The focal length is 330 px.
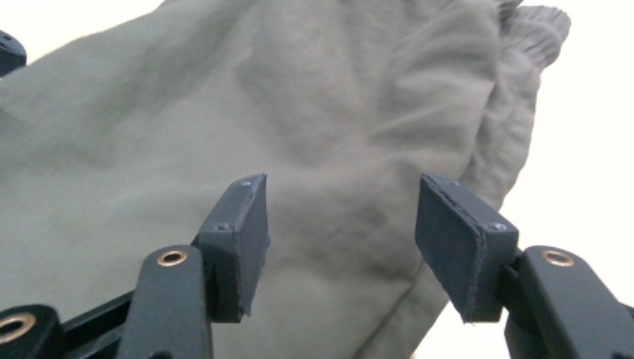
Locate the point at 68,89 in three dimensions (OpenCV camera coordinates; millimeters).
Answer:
(-118, -43, 153)

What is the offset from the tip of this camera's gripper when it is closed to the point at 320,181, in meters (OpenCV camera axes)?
(-0.007, -0.006, 0.013)

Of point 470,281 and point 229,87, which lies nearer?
point 470,281

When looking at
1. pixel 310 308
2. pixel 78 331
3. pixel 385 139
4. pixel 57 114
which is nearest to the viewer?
pixel 78 331

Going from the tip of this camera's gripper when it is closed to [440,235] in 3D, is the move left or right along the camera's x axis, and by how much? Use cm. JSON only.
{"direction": "right", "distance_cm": 2.3}

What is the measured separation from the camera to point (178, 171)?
153mm

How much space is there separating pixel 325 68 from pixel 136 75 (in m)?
0.097

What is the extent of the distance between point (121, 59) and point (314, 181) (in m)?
0.120

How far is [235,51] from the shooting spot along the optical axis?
0.570ft

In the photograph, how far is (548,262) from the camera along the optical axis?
6.2 centimetres

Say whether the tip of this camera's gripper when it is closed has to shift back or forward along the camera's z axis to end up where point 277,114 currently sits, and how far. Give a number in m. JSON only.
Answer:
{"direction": "forward", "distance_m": 0.041}

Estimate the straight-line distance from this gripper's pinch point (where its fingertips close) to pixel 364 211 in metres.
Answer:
0.009

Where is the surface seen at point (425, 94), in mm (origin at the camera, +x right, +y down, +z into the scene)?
(43, -34, 129)

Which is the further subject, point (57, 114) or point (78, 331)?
point (57, 114)

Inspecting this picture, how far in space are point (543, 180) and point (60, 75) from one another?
22.9cm

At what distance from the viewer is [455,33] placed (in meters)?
0.135

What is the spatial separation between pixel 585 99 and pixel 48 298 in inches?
10.22

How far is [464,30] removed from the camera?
13.4 cm

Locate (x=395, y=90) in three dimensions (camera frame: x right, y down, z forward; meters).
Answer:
(0.034, -0.038, 0.140)

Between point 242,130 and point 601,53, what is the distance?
8.29 inches

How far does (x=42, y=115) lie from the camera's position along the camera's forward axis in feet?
0.488

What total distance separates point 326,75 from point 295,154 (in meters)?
0.044

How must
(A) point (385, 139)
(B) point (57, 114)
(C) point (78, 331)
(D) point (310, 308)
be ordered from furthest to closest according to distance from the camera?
(B) point (57, 114) > (A) point (385, 139) > (D) point (310, 308) > (C) point (78, 331)

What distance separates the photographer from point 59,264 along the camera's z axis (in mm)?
125

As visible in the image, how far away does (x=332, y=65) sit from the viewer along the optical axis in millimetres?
160

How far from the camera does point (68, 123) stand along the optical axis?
0.505ft
